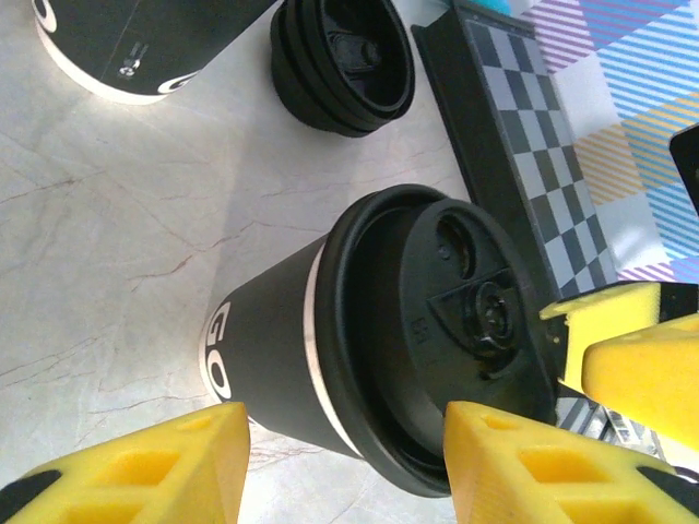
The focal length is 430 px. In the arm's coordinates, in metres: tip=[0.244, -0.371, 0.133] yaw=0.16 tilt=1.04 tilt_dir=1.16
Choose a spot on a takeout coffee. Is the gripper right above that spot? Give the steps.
Takeout coffee: pixel (273, 349)
Going straight down, the gripper lands at: (156, 425)
Gap right in the image ≈ 0.004 m
Gap up in the image ≈ 0.021 m
Image right, in the arm's axes = (cos(yaw), sin(yaw)) = (cos(0.16), sin(0.16)) = (0.987, 0.159)
Image up, in the arm's axes = (-sin(yaw), cos(yaw)) = (-0.159, 0.987)
Move = gap right × image right + gap up × image up = 0.004 × (0.987, 0.159) + 0.021 × (-0.159, 0.987) = (0.001, 0.021) m
Target = tip + move = (0.244, -0.371) + (0.001, 0.021) = (0.245, -0.350) m
Distance to move = √(0.001² + 0.021²) = 0.021 m
Lined up (within 0.02 m)? 0.021 ≥ 0.02, so no
